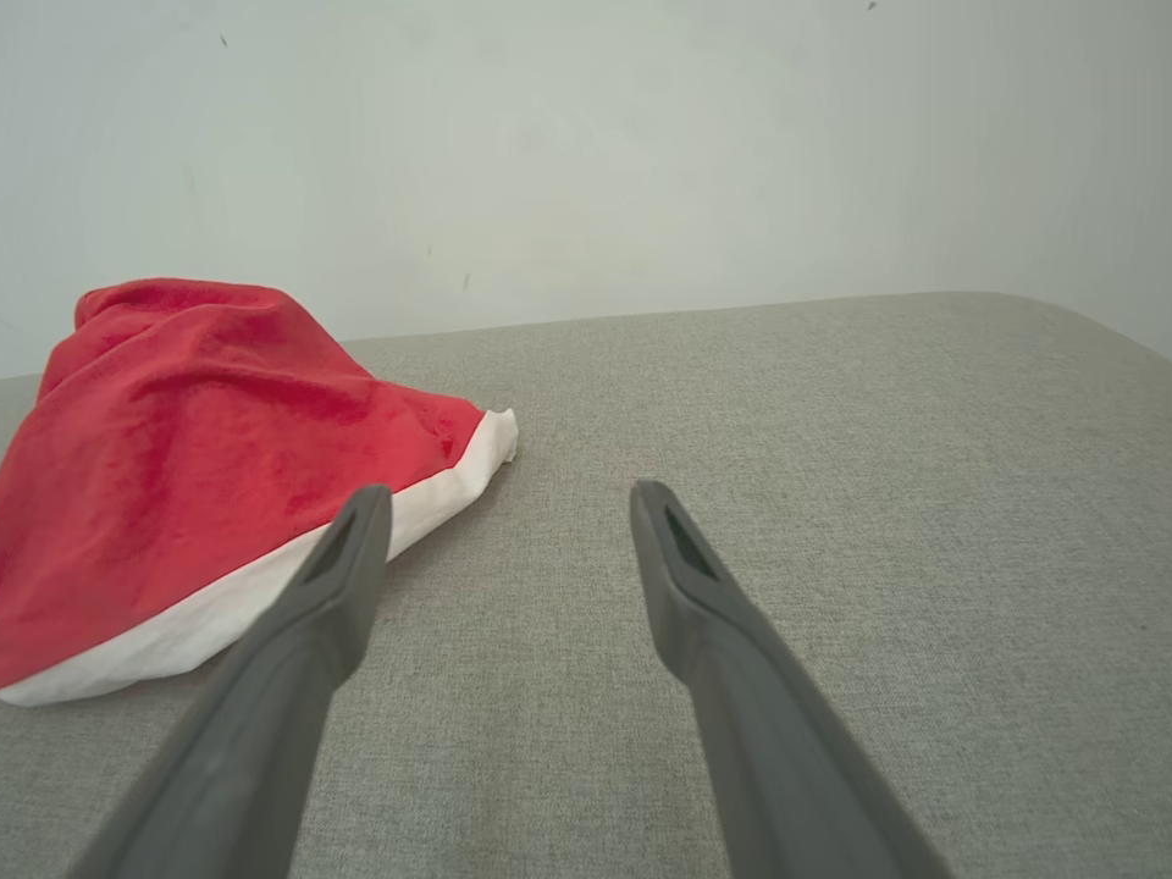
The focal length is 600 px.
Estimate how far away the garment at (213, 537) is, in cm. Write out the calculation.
Real span ≈ 15.5 cm
Edges: (139, 679), (322, 328)
Span in pixels = sqrt((322 - 139)^2 + (679 - 328)^2) = 396 px
Depth = focal length * real span / span in pixels = 600 * 15.5 / 396 = 23.5 cm
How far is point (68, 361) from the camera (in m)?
0.22
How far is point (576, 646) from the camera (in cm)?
21.1
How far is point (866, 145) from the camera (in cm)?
53.6
